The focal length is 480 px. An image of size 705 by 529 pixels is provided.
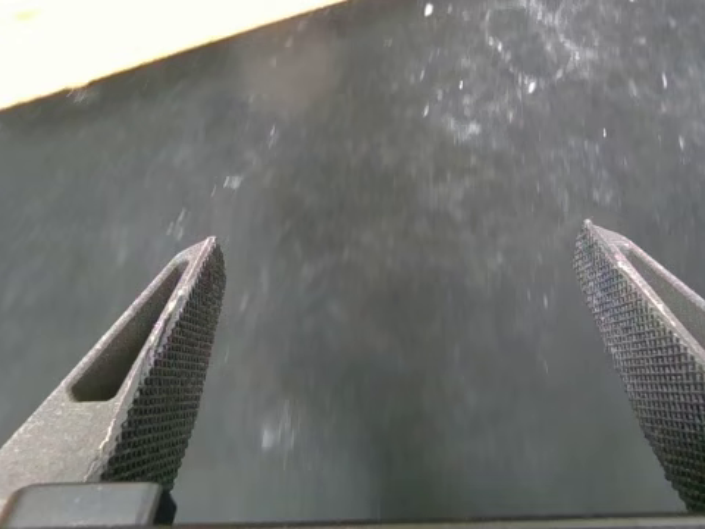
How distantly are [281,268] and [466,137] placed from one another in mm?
150

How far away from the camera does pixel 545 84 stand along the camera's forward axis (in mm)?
328

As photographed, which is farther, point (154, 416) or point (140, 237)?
point (140, 237)

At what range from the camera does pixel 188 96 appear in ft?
1.018

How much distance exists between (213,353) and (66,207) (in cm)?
12.8

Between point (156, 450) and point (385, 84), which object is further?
point (385, 84)

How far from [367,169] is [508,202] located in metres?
0.095

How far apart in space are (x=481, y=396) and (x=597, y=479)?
8.2 centimetres

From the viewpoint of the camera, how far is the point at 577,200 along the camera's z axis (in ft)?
1.022

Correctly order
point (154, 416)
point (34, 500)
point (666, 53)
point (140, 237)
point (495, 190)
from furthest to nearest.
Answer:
point (666, 53), point (495, 190), point (140, 237), point (154, 416), point (34, 500)

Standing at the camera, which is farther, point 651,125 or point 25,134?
point 651,125

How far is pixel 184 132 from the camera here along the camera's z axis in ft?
1.000

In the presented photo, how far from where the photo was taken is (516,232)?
304 mm

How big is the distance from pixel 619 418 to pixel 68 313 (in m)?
0.331

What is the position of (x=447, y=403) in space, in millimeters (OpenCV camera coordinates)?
(56, 81, 277)

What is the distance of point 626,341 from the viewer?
9.7 cm

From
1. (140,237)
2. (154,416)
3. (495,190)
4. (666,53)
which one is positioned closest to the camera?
(154,416)

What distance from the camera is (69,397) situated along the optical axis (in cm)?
7.7

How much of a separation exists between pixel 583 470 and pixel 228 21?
355 mm

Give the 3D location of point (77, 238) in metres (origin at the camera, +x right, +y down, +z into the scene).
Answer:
(-0.165, -0.015, 0.286)

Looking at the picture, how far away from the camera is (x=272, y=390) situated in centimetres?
27.3

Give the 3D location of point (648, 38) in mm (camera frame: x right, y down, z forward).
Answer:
(219, -167, 343)

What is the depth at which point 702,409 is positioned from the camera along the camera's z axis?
2.97 inches
